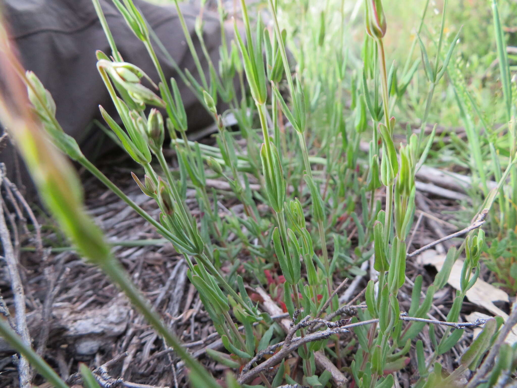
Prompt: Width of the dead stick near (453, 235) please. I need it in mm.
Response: Approximately 2 mm

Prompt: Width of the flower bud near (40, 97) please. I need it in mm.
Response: Approximately 7 mm

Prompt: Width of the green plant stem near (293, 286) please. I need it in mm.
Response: Approximately 2 mm

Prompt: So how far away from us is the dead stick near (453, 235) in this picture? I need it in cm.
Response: Approximately 16.5 cm

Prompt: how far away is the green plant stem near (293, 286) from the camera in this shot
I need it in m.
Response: Approximately 0.172 m

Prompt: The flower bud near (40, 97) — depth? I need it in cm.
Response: Approximately 12.2 cm

